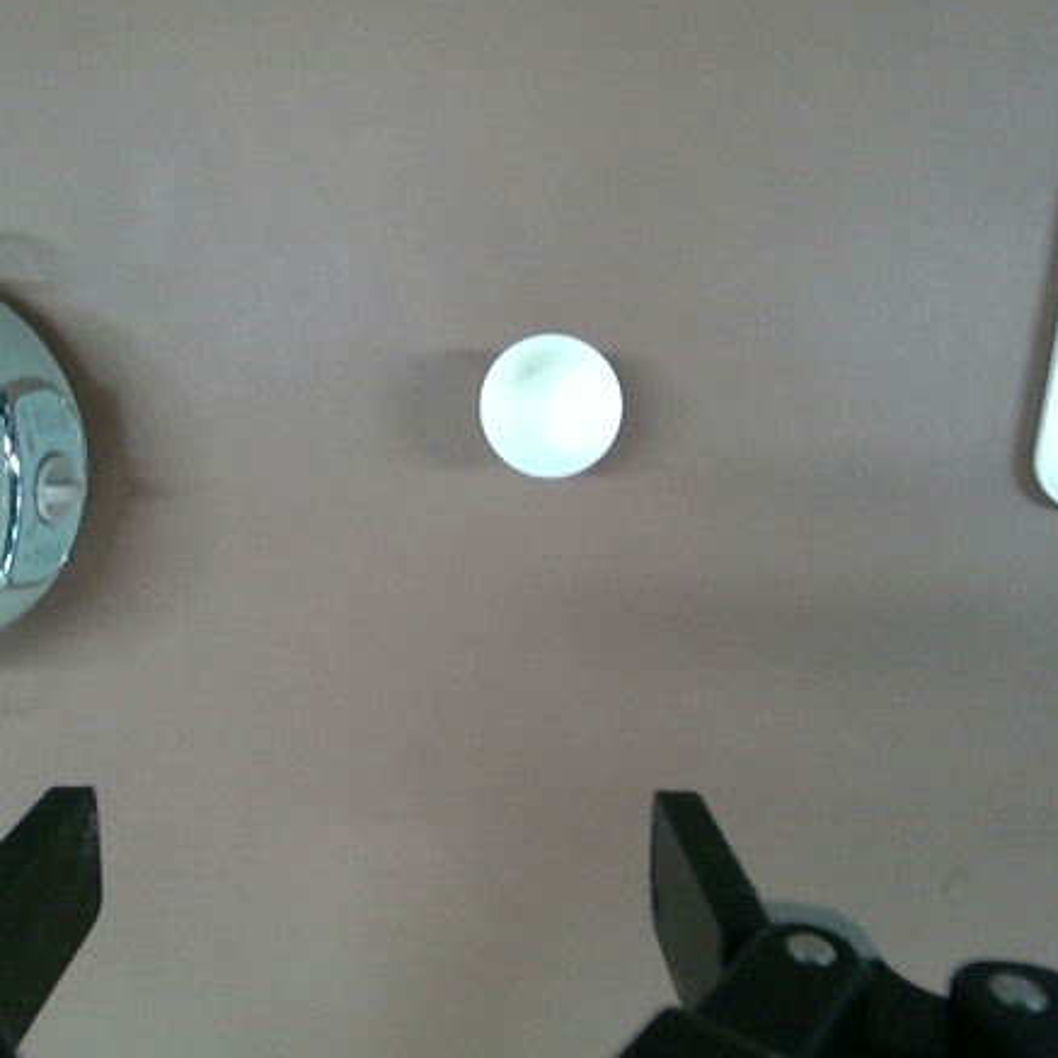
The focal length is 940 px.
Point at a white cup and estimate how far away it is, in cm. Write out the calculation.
Position in the image: (553, 405)
Endpoints: (550, 335), (550, 478)
Apparent size = 478 − 335 = 143 px
Real size ≈ 7.8 cm
Depth = focal length × real size / apparent size = 940 × 7.8 / 143 = 51.3 cm
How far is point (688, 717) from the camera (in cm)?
61.5
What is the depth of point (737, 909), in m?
0.115
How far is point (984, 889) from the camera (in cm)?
61.5
